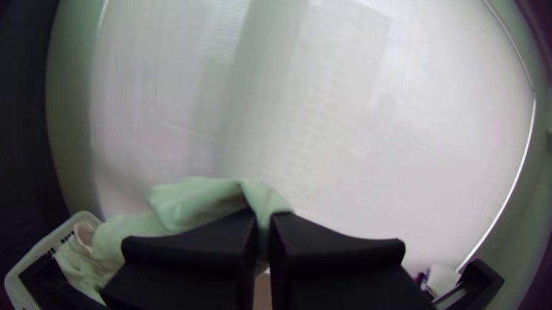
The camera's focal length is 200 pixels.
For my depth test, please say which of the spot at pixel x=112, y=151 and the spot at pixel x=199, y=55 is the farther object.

The spot at pixel x=112, y=151

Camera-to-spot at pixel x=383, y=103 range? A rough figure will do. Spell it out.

Forty centimetres

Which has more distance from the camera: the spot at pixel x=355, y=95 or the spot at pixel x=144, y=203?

The spot at pixel x=144, y=203

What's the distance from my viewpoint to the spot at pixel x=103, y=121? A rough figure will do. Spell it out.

Fifty-one centimetres

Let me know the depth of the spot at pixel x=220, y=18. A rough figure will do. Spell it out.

Thirty-seven centimetres

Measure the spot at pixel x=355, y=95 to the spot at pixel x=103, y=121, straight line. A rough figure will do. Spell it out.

Seventy-seven centimetres

